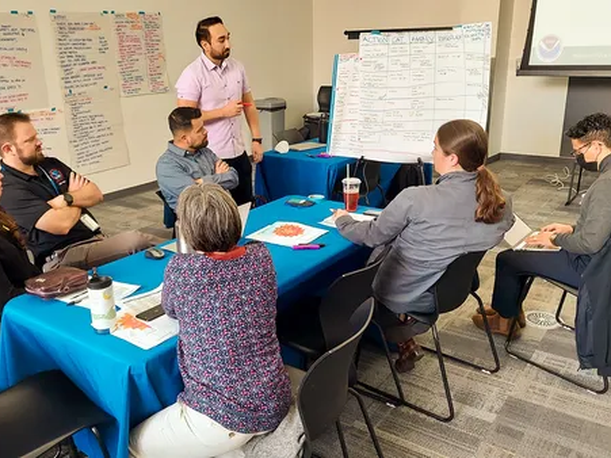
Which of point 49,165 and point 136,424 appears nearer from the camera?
point 136,424

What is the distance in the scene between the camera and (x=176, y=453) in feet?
4.52

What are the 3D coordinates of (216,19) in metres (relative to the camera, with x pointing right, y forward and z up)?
(-0.54, 3.28, 1.26)

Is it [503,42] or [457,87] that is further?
[503,42]

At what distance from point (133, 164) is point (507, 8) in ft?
14.7

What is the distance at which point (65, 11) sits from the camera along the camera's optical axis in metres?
4.60

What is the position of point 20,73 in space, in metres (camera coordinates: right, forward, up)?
(-2.31, 4.36, 1.26)

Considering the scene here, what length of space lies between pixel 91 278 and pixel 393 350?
58.8 inches

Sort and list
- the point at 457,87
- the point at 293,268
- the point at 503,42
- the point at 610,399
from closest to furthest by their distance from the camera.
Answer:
the point at 293,268
the point at 610,399
the point at 457,87
the point at 503,42

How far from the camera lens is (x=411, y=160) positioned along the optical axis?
304cm

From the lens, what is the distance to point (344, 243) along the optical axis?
211 cm

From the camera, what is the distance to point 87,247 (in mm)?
2540

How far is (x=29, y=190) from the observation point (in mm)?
2347

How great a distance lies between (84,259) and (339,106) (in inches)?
66.8

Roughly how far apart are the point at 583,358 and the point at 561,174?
4.41 metres

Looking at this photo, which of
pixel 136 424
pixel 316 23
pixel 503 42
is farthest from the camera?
pixel 316 23

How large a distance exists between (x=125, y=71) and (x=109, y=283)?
428cm

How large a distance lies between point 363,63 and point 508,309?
61.5 inches

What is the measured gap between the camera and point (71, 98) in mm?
4758

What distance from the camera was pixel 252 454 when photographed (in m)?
1.39

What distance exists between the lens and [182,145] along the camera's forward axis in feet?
9.16

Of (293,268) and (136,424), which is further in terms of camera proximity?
(293,268)

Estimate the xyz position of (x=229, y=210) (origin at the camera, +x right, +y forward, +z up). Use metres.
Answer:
(-0.19, 1.36, 0.05)
